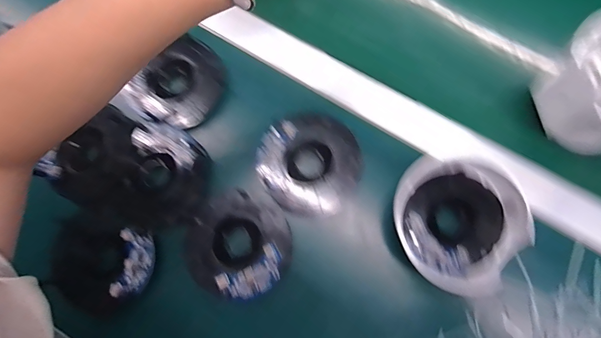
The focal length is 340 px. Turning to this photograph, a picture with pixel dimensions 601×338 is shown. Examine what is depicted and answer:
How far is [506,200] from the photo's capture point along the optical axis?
1.047 ft

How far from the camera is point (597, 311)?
32.5cm

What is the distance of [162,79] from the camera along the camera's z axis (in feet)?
1.220

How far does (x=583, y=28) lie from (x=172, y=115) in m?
0.395

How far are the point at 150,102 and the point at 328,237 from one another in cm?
23.6

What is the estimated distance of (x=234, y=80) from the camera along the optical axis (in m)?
0.403

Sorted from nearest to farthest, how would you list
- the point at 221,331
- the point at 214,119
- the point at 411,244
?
the point at 411,244
the point at 221,331
the point at 214,119

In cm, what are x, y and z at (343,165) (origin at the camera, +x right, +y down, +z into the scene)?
(4.3, -0.3, 34.6)

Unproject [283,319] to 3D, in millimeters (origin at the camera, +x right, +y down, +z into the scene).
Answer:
(-18, 157, 358)

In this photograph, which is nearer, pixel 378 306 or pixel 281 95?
pixel 378 306

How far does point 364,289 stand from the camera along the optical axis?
0.352 m

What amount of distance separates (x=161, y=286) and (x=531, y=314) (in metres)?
0.358

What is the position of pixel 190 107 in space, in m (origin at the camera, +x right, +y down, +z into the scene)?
(-0.117, -0.066, 0.365)

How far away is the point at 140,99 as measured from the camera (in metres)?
0.352

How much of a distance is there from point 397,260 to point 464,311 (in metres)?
0.075

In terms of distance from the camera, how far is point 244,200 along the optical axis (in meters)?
0.344

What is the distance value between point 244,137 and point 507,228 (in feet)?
0.976

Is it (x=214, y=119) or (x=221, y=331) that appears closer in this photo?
(x=221, y=331)

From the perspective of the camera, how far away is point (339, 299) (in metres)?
0.356

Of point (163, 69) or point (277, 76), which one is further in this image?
point (277, 76)

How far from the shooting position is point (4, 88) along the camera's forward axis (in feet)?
0.586

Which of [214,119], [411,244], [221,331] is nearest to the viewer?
[411,244]

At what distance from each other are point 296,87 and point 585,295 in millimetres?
368
